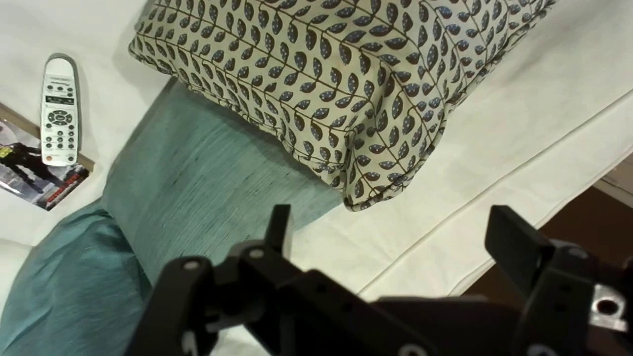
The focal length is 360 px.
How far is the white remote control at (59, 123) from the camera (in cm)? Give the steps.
Actual span ≈ 17.2 cm
Edges: (58, 166), (63, 54)
Apparent span = √((63 − 58)² + (166 − 54)²) = 112 px
Depth = focal length × actual span ÷ apparent span = 360 × 17.2 ÷ 112 = 55.3 cm
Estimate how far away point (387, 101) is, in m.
0.362
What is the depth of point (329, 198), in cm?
46.4
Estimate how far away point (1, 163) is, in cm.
55.7
